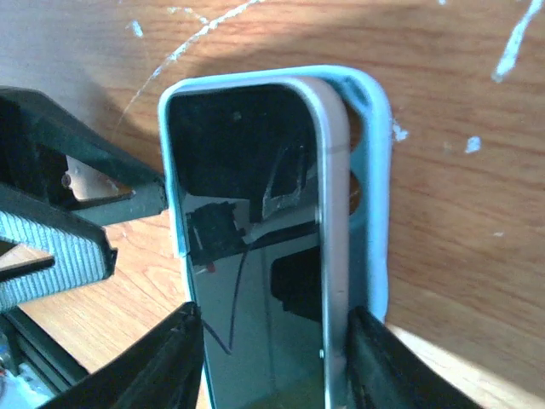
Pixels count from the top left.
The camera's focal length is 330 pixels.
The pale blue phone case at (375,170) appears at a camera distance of 8.4 centimeters.
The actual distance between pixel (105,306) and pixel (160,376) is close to 17.5 centimeters.
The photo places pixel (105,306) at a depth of 21.0 centimeters.
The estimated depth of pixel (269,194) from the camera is 9.4 centimeters.
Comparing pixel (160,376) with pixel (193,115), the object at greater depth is pixel (193,115).
